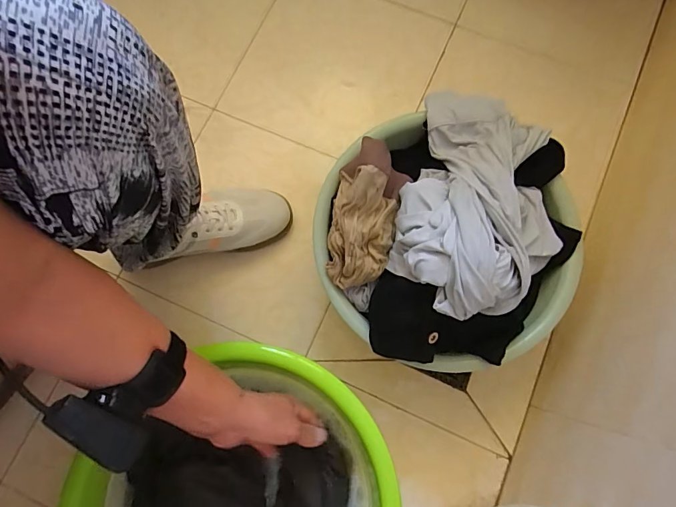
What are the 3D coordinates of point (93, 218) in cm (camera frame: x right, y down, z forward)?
(-15.2, -2.2, 25.5)

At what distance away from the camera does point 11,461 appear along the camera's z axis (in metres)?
0.551

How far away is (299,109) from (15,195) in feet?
1.604

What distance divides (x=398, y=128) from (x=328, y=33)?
0.954ft

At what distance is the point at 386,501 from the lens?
43.5cm

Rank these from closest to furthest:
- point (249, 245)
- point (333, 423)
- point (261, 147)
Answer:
point (333, 423) → point (249, 245) → point (261, 147)

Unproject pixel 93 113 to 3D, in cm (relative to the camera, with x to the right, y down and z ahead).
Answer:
(-12.1, -7.0, 20.3)

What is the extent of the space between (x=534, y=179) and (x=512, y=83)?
25.8 centimetres

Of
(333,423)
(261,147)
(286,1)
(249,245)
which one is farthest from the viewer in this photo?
(286,1)

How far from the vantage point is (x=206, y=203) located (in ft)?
1.841

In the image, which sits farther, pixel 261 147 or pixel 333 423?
pixel 261 147

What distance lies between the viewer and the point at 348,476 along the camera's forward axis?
1.577 ft

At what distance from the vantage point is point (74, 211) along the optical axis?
24.2 cm

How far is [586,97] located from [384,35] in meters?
0.344

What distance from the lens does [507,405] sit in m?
0.546

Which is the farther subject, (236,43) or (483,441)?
(236,43)

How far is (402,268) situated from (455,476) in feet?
0.989

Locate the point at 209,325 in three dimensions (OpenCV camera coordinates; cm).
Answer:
(-18.3, 10.2, 58.0)

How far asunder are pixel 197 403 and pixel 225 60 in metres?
0.566

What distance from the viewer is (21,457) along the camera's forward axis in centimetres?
55.6

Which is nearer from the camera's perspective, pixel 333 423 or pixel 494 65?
pixel 333 423

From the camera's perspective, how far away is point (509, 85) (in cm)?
66.4

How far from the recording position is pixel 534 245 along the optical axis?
0.461 meters
